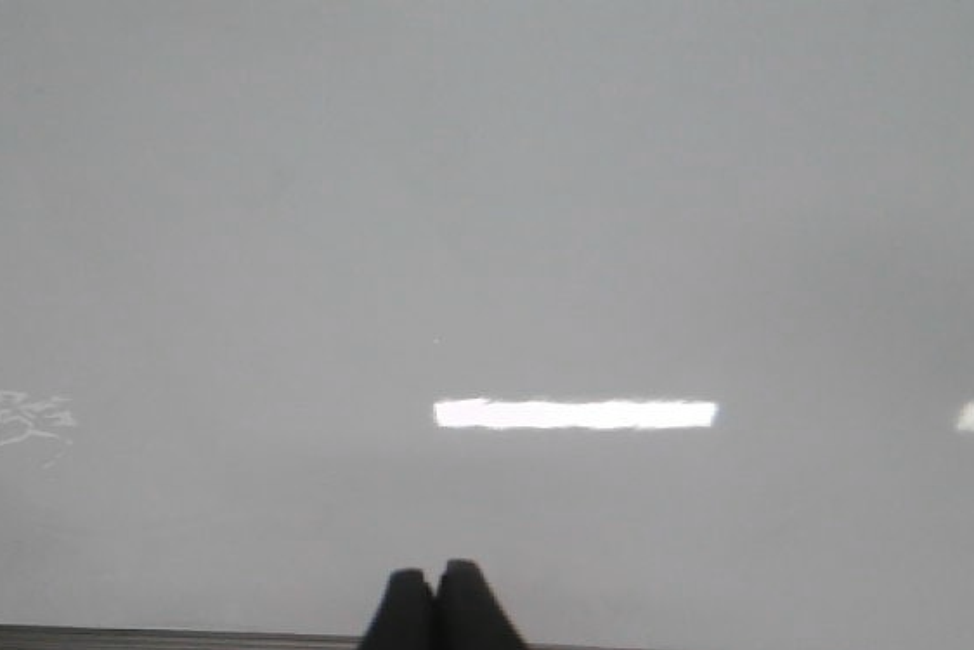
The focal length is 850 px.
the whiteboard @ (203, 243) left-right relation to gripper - Left.
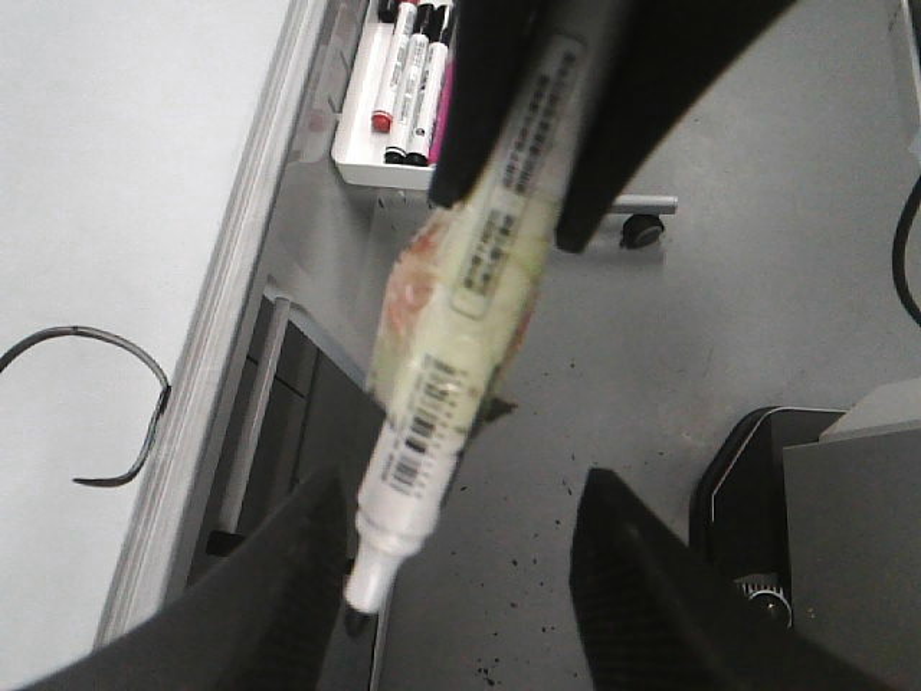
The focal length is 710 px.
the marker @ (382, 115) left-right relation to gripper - Left.
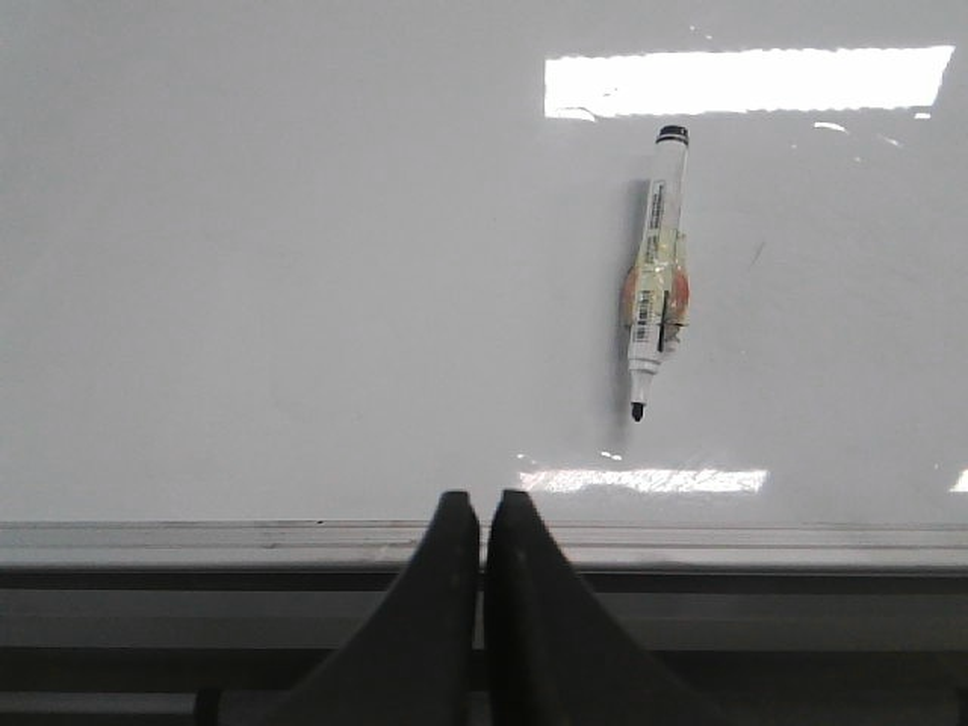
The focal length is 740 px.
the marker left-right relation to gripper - Right.
